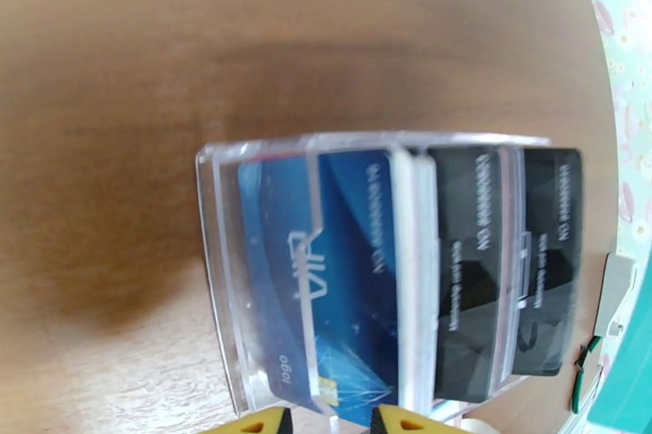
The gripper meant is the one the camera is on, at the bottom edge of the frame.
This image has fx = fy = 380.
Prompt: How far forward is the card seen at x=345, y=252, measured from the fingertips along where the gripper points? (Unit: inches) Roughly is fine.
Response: 1

